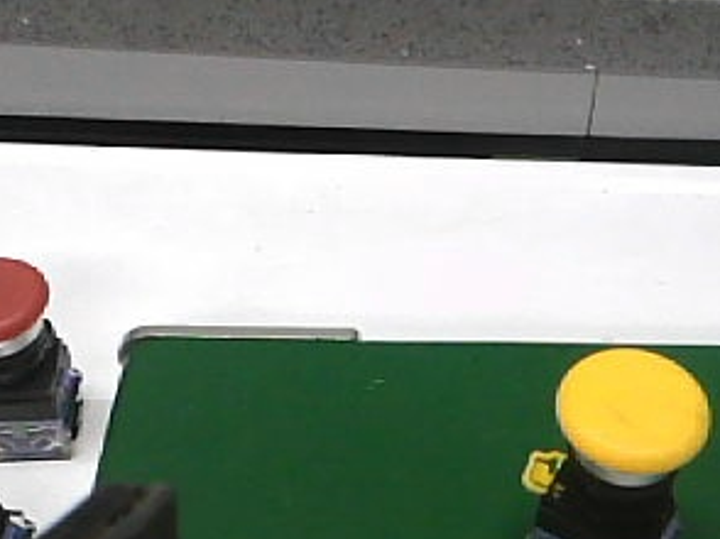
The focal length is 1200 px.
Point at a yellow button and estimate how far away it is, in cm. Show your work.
Position in the image: (635, 415)
Endpoints: (557, 411), (708, 411)
Size in the image = 708 - 557 = 151 px
True size ≈ 3.8 cm
Distance = focal length · true size / size in the image = 1200 · 3.8 / 151 = 30.2 cm
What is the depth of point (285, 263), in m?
0.53
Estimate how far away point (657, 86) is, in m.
0.56
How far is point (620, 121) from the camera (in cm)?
58.0
